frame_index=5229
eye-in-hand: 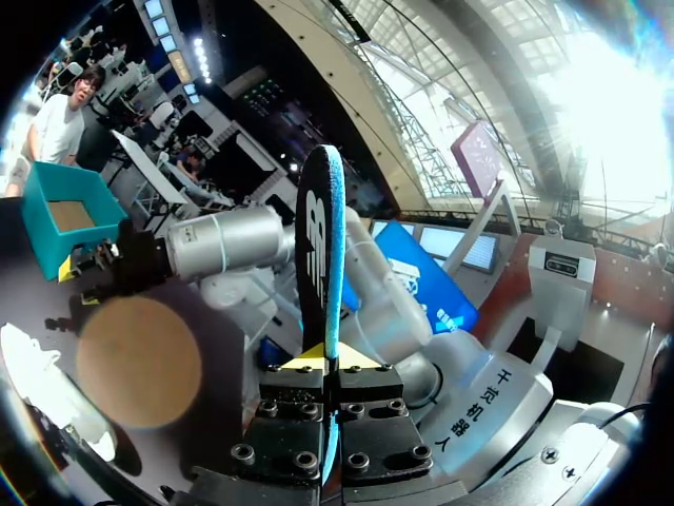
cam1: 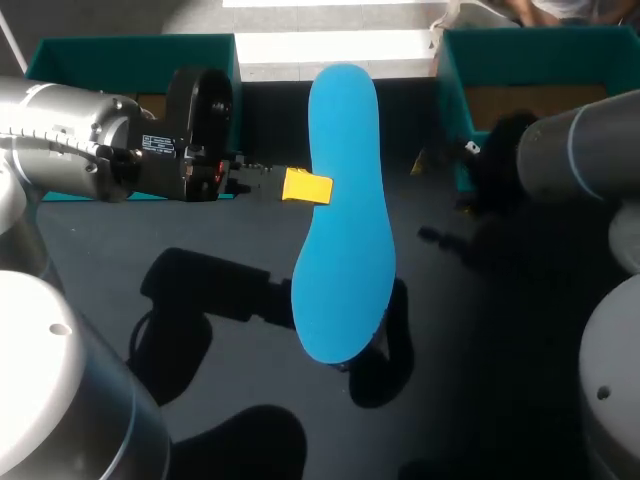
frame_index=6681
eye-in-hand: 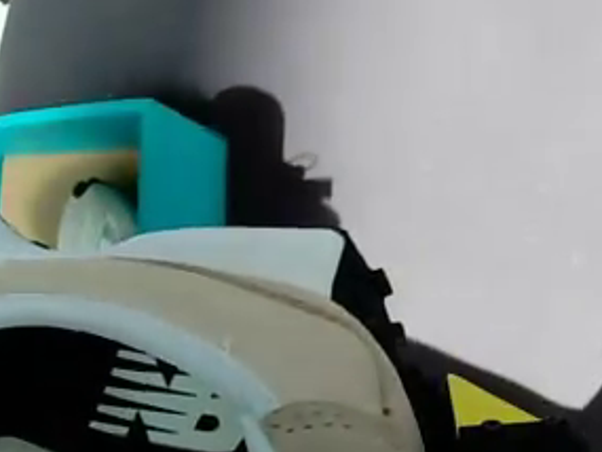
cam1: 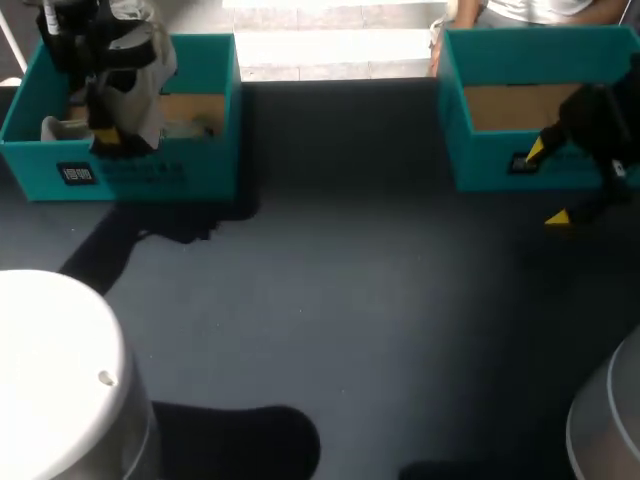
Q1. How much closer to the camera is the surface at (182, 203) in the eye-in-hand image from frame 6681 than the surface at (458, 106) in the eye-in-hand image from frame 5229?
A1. 10 feet.

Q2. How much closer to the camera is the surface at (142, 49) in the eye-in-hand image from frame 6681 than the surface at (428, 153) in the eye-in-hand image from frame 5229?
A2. 15 feet.

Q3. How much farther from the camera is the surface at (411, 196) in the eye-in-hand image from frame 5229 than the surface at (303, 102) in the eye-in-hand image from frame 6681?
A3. 18 feet.

